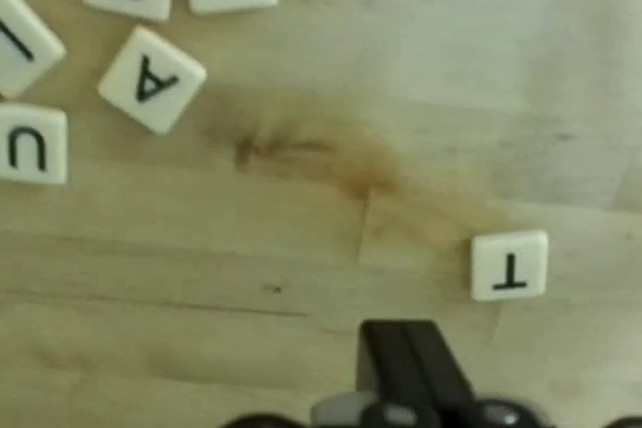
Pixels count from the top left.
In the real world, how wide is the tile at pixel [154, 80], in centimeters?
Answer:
The tile at pixel [154, 80]: about 1.9 centimeters.
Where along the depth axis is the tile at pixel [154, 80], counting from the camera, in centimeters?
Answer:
It's roughly 19.8 centimeters from the lens.
